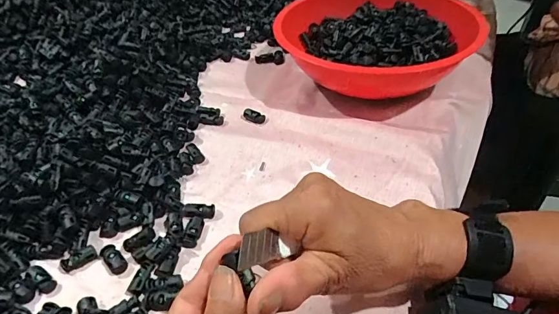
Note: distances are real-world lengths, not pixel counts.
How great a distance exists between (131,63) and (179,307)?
1.218ft

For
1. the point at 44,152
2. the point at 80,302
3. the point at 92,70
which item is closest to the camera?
the point at 80,302

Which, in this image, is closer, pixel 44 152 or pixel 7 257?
pixel 7 257

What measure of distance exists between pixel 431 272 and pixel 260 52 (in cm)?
42.4

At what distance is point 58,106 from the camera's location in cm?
47.9

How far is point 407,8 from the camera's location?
1.730 feet

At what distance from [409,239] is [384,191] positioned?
5.26 inches

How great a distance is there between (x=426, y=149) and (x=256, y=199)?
18.3 cm

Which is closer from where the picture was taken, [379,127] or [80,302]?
[80,302]

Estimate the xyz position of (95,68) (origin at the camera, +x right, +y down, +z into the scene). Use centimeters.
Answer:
(-22.1, -10.6, 49.4)

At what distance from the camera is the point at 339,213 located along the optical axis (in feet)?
0.77

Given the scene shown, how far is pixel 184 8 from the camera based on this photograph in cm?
66.3

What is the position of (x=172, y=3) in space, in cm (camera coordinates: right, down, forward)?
(-17.1, -24.6, 65.5)

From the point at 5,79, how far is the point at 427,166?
0.57m

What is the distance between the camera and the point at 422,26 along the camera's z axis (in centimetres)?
49.8

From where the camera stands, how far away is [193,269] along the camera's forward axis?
337 millimetres

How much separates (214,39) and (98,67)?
0.18 m

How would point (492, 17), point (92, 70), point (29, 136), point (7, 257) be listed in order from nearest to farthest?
point (7, 257), point (29, 136), point (92, 70), point (492, 17)

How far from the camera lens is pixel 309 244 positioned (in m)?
0.24

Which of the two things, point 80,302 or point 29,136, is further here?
point 29,136

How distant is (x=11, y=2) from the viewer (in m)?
0.64

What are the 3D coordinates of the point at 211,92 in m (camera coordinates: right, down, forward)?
(-0.088, -0.085, 0.531)

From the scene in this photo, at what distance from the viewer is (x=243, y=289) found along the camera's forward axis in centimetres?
20.5
